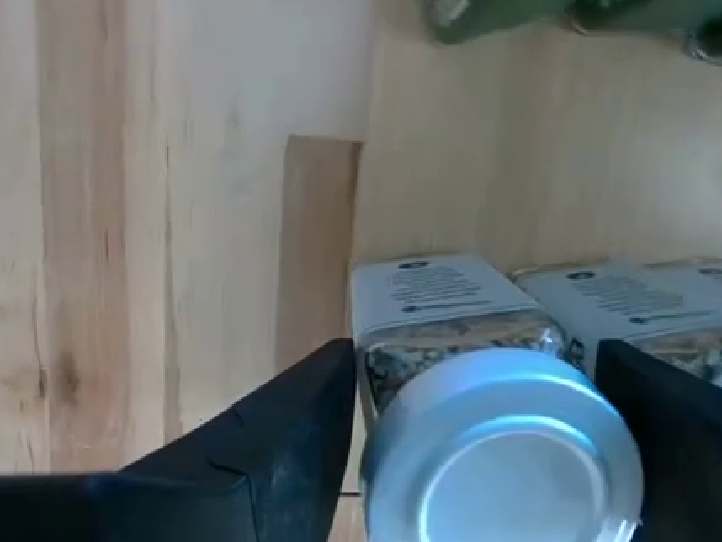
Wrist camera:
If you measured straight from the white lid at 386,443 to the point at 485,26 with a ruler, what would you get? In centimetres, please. approx. 12.0 cm
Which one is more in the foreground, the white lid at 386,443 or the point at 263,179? the white lid at 386,443
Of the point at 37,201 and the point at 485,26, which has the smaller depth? the point at 485,26
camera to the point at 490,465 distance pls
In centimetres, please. approx. 7.7 cm
